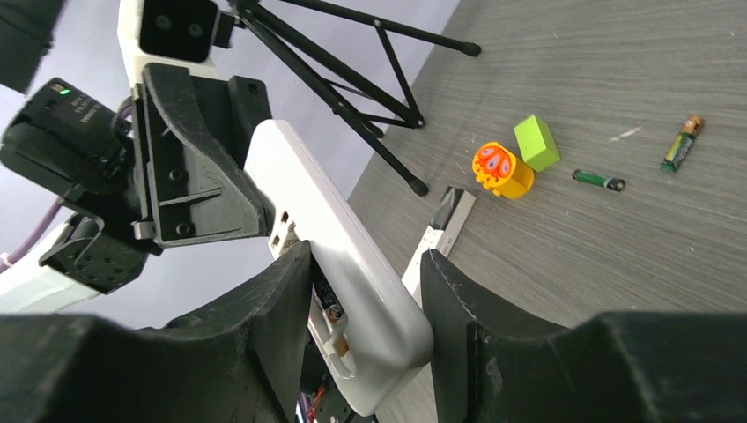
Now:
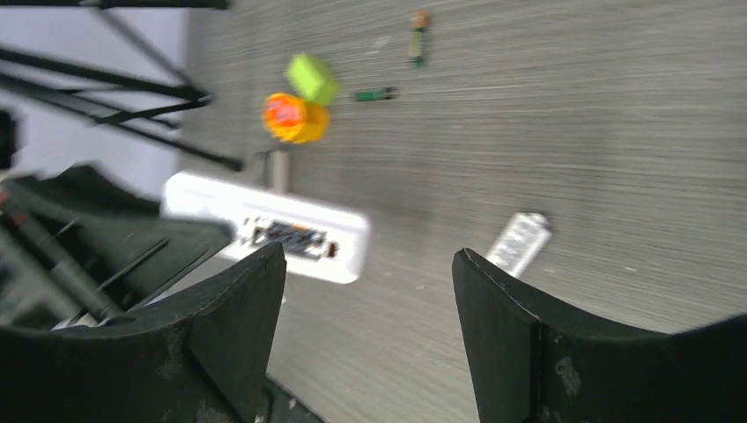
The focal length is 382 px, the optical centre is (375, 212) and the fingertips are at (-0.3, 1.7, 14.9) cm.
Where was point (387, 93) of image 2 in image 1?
[616, 184]
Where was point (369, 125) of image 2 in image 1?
[579, 207]
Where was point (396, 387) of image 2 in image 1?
out of view
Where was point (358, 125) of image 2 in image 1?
[566, 202]
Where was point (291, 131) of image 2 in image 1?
[492, 181]
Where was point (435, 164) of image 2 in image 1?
[645, 276]
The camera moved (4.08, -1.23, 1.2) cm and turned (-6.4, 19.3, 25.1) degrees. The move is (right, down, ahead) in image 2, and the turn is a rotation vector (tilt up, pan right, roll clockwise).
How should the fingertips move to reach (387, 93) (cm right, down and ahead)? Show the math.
Match in image 1: (616, 184)
Lens distortion: small
With the camera's turn undone = (616, 184) rotated by (6.4, -19.3, -25.1) degrees = (432, 84)
Parallax in x = 432 - 387 = 45 px
Pixels from centre = 432 - 375 = 57 px
Depth = (focal length * move right - pixels from centre * move ahead) / parallax = (382 * 4.08 - 57 * 1.2) / 45 = (1558.56 - 68.4) / 45 = 1490.16 / 45 = 33.1 cm
Right of the camera = (x - centre x) * depth / focal length = (387 - 375) * 33.1 / 382 = 1.0 cm
Down from the camera = (y - centre y) * depth / focal length = (93 - 212) * 33.1 / 382 = -10.3 cm
From the fingertips = (right, down, depth) - fingertips = (1.0, -10.3, 33.1) - (-0.3, 1.7, 14.9) = (1.3, -12.0, 18.2) cm
Between the fingers? no
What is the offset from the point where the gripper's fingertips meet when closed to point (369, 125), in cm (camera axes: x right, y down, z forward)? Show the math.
Match in image 1: (579, 207)
Lens distortion: small
With the camera's turn undone = (579, 207) rotated by (6.4, -19.3, -25.1) degrees = (412, 115)
Parallax in x = 412 - 369 = 43 px
Pixels from centre = 412 - 375 = 37 px
Depth = (focal length * move right - pixels from centre * move ahead) / parallax = (382 * 4.08 - 37 * 1.2) / 43 = (1558.56 - 44.4) / 43 = 1514.16 / 43 = 35.2 cm
Right of the camera = (x - centre x) * depth / focal length = (369 - 375) * 35.2 / 382 = -0.6 cm
Down from the camera = (y - centre y) * depth / focal length = (125 - 212) * 35.2 / 382 = -8.0 cm
From the fingertips = (right, down, depth) - fingertips = (-0.6, -8.0, 35.2) - (-0.3, 1.7, 14.9) = (-0.3, -9.7, 20.3) cm
Between the fingers? no
